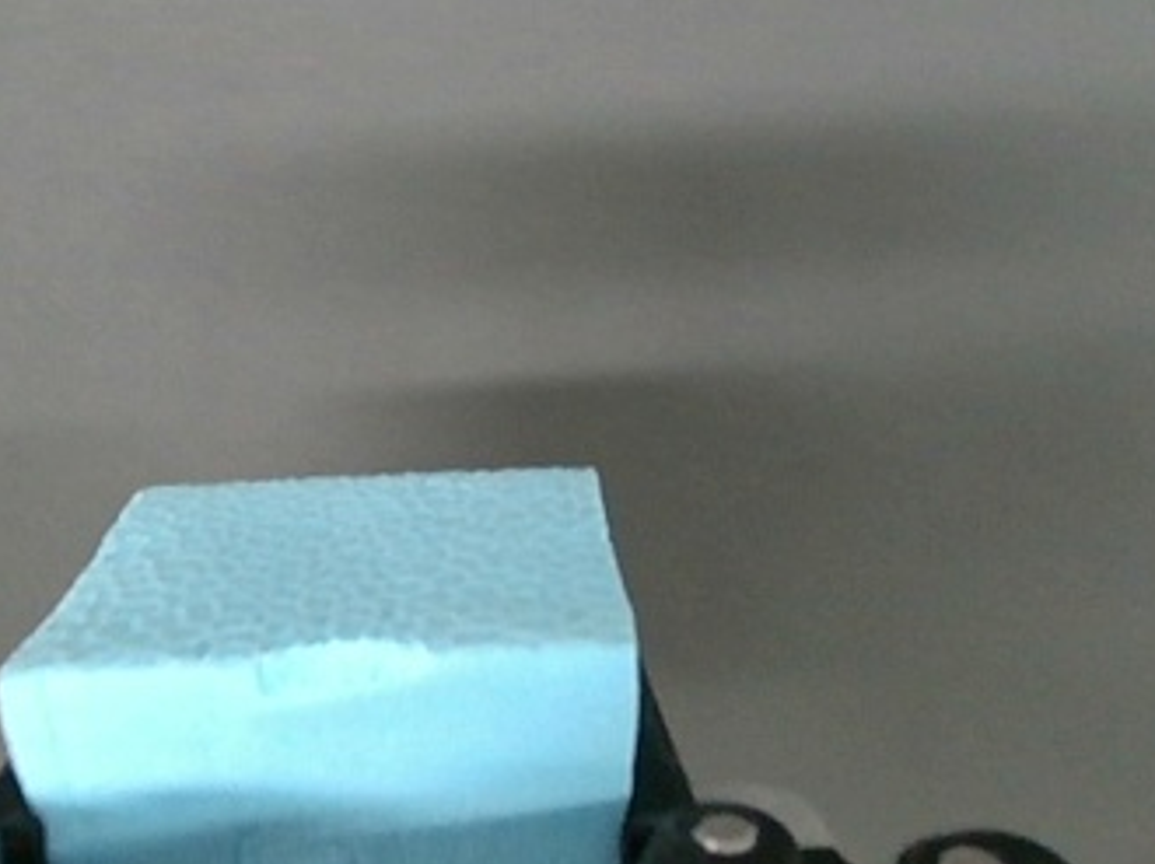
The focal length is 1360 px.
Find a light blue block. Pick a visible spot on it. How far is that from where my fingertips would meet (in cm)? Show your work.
Where the fingertips would meet: at (363, 776), depth ≈ 16.4 cm
Light blue block: at (323, 718), depth ≈ 12.7 cm
Forward = object depth - fingertip depth = 12.7 - 16.4 = -3.7 cm
Right of the fingertips ≈ -0.1 cm
Down from the fingertips ≈ -1.9 cm
Total distance = sqrt(forward^2 + right^2 + down^2) = sqrt((-3.7)^2 + (-0.1)^2 + (-1.9)^2) = 4.2 cm
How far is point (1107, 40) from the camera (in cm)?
27.1
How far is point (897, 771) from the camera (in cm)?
30.9
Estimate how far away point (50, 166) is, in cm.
27.7
